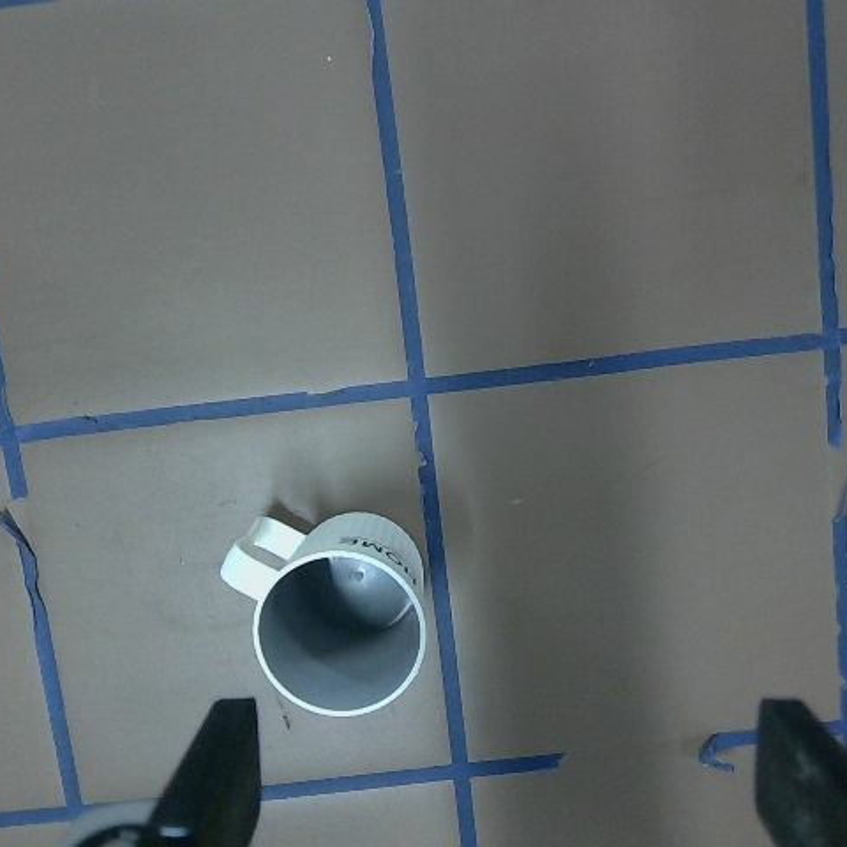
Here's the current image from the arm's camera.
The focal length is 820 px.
the cup @ column 337, row 590 depth from viewpoint:
48.4cm.
the cup @ column 337, row 590 left-right relation to gripper:
Left.
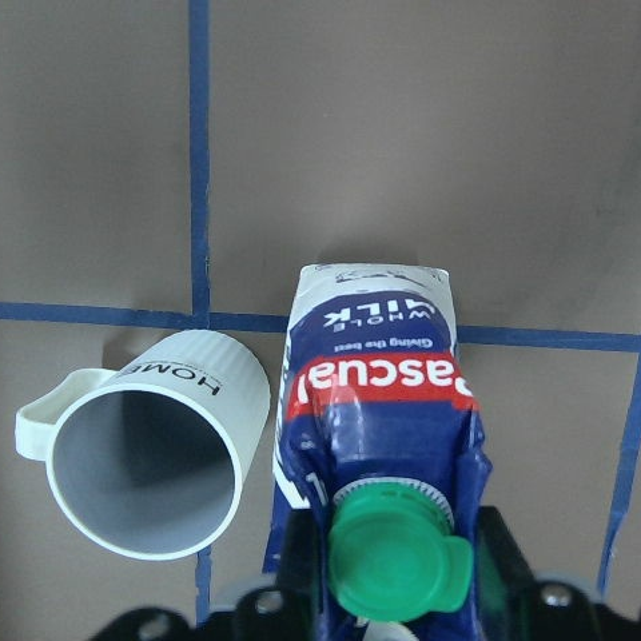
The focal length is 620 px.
the cup @ column 147, row 446 depth from viewpoint:
33.9cm.
the cup @ column 147, row 446 left-right relation to gripper:
Left.
